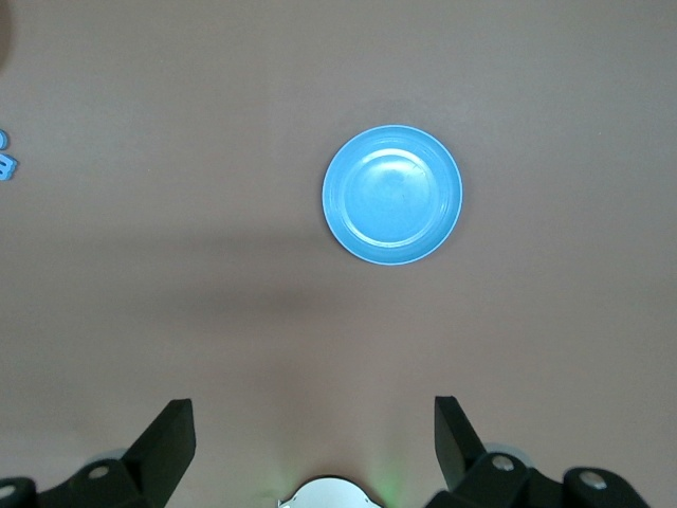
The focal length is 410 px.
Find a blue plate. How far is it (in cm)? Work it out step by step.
Location: (394, 187)
Endpoints: (392, 125), (392, 264)
Size in pixels = 264 - 125 = 139 px
Real size ≈ 19.5 cm
Distance from the camera = focal length × real size / size in pixels = 410 × 19.5 / 139 = 57.5 cm
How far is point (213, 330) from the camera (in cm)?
65.8
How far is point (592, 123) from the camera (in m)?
0.567
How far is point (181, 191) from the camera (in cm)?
61.1
